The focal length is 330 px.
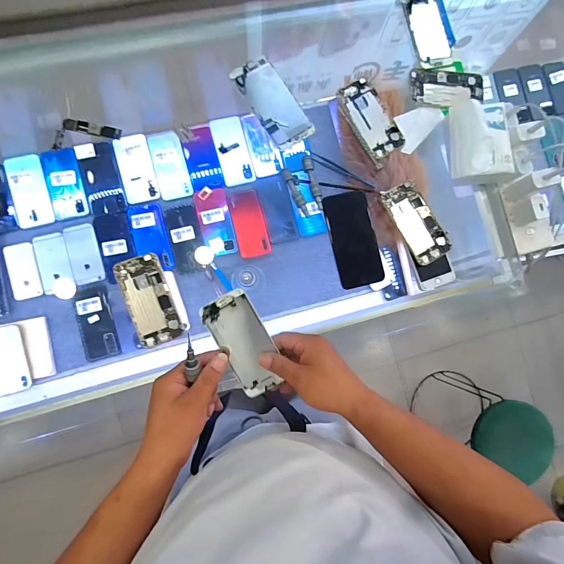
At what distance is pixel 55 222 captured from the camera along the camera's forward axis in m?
0.794

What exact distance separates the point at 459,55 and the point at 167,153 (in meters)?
2.051

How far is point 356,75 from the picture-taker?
6.601 ft

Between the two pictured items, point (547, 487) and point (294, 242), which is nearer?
point (294, 242)

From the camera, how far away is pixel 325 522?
26.4cm

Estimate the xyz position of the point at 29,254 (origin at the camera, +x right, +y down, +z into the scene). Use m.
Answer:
(-0.550, -0.059, 0.776)

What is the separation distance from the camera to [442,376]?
54.68 inches

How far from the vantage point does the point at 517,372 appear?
1419 millimetres

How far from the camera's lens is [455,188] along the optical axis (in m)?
0.873

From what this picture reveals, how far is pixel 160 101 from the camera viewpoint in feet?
2.613

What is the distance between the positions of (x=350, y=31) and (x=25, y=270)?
1858 mm

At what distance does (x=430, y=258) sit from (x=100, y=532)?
1.789ft

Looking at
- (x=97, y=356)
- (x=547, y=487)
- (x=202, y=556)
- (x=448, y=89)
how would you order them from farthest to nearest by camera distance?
(x=547, y=487) > (x=97, y=356) > (x=448, y=89) > (x=202, y=556)

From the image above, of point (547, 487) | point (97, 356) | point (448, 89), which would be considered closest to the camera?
point (448, 89)

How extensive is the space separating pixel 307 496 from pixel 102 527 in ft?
0.673

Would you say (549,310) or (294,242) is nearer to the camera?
(294,242)

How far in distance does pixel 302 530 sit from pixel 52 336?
718 millimetres

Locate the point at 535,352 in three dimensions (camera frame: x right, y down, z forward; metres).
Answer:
(1.237, 0.346, 1.513)

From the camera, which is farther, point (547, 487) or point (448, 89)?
point (547, 487)

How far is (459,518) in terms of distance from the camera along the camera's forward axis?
0.320m

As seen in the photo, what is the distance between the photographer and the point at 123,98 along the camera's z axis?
86.8 centimetres

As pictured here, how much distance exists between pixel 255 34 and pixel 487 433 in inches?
75.45

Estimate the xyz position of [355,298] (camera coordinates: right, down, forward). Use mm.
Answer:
(189, 42, 819)
